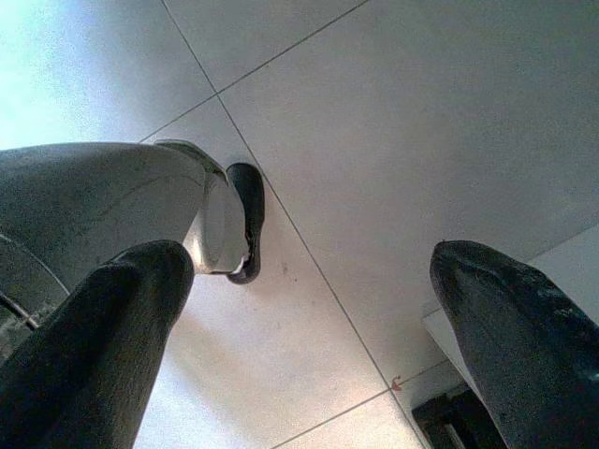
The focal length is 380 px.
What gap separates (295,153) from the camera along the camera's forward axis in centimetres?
59.0

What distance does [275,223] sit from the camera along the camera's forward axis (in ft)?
2.006

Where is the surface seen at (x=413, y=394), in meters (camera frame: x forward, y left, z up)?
(0.649, -0.195, -0.299)

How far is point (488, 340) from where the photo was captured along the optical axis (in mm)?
77

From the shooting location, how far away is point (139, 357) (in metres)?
0.075

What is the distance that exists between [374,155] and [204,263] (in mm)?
381

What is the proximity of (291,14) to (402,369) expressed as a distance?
0.594 m

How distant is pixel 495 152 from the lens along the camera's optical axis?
0.584 m

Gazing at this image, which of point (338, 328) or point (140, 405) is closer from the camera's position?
point (140, 405)

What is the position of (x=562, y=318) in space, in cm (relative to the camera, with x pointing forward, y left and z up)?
(6.2, -4.3, -1.6)

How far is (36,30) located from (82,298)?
2.216ft

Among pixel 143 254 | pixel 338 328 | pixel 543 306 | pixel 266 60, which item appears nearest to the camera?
pixel 543 306

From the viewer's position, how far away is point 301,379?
65.0 cm

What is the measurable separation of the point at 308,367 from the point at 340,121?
0.411m

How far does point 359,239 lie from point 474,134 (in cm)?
24.0

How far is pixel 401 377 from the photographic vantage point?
64.7 centimetres

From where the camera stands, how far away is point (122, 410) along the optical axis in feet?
0.226

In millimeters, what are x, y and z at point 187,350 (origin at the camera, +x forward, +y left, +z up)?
(642, 190, -221)

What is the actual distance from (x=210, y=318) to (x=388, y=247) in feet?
1.045

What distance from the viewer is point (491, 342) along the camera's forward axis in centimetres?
7.6

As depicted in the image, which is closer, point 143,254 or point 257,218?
point 143,254

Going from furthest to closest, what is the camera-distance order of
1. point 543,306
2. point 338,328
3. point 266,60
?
1. point 338,328
2. point 266,60
3. point 543,306

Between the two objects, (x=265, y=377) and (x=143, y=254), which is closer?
(x=143, y=254)
